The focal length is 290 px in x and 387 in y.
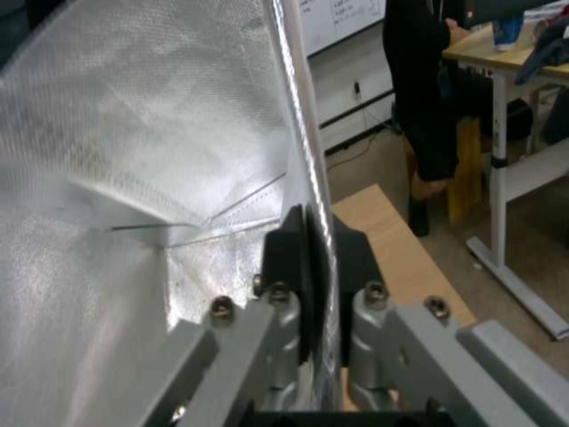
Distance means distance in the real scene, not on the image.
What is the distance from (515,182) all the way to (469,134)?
0.407 meters

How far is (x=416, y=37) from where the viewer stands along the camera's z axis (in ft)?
4.262

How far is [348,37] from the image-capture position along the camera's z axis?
232.0 centimetres

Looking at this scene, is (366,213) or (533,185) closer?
(366,213)

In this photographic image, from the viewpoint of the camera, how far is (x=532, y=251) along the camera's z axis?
1.305 metres

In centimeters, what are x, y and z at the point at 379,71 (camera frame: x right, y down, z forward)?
(88.0, -100.1, 271.7)

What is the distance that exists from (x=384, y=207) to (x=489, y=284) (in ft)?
3.162

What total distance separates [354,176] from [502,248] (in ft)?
4.390

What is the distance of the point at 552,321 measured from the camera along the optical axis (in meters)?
1.033

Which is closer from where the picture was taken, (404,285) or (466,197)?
(404,285)

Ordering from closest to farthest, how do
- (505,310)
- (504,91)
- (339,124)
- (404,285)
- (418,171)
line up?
1. (404,285)
2. (504,91)
3. (505,310)
4. (418,171)
5. (339,124)

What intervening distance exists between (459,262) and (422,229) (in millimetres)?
274

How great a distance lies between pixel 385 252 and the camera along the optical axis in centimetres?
54.3

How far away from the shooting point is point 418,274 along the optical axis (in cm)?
47.8

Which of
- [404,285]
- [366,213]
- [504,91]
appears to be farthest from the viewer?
[504,91]

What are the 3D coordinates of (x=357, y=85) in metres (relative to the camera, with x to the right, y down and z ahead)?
(0.677, -0.909, 2.737)

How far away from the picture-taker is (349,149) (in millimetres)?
2844

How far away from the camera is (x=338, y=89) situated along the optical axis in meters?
2.730

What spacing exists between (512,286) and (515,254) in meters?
0.213

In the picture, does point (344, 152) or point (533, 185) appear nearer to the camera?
point (533, 185)

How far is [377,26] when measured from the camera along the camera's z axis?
8.360ft

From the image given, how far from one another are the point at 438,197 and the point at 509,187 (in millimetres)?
668

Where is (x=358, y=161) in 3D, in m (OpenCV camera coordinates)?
(0.663, -0.349, 2.623)
